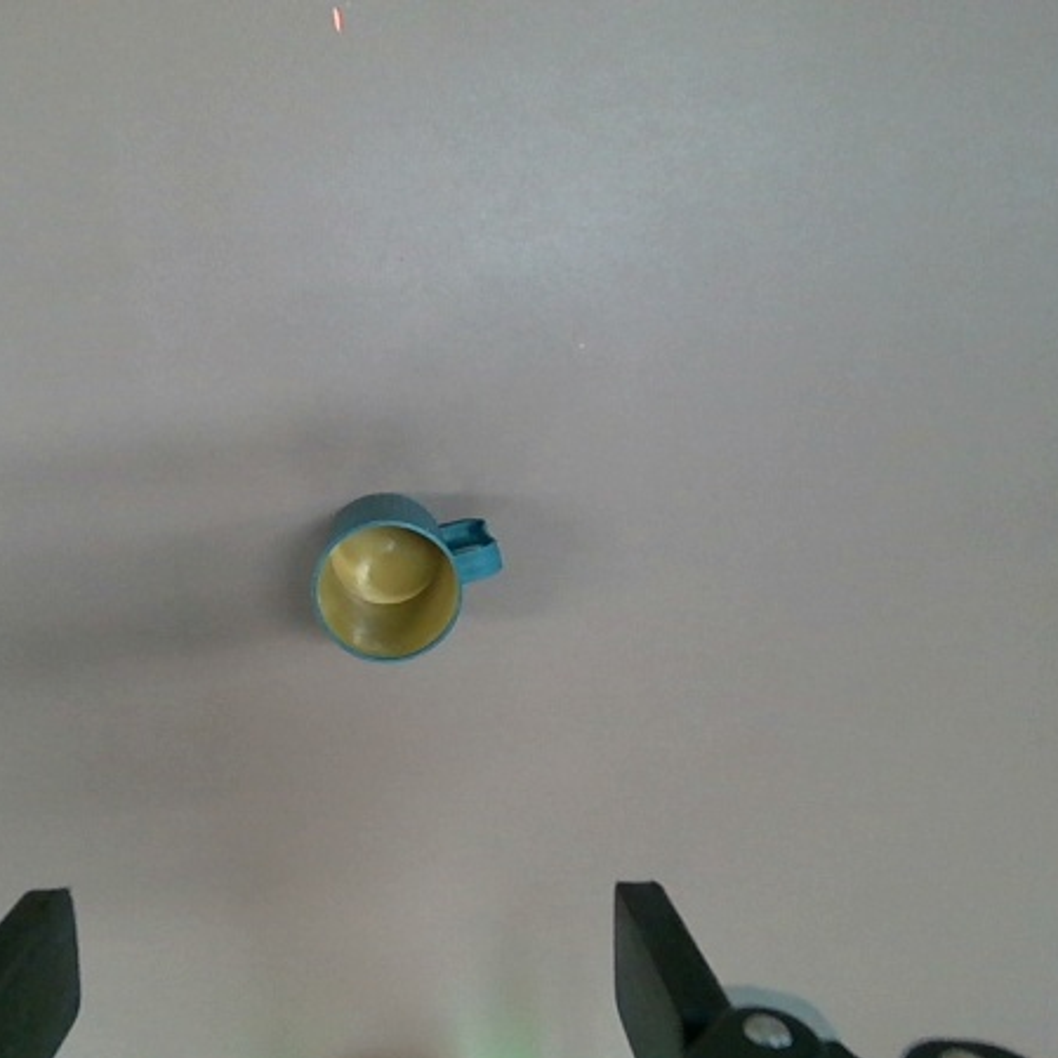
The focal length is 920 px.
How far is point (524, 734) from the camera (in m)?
0.626
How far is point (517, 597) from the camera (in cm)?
59.9
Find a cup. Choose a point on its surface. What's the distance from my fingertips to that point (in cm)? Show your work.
Where the fingertips would meet: pixel (346, 901), depth: about 16.4 cm
Cup: pixel (392, 576), depth: about 57.9 cm
Forward = object depth - fingertip depth = 57.9 - 16.4 = 41.5 cm
Right of the fingertips: about 0.2 cm
Down from the fingertips: about -5.5 cm
Total distance = sqrt(forward^2 + right^2 + down^2) = sqrt(41.5^2 + 0.2^2 + (-5.5)^2) = 41.9 cm
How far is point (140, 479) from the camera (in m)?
0.575
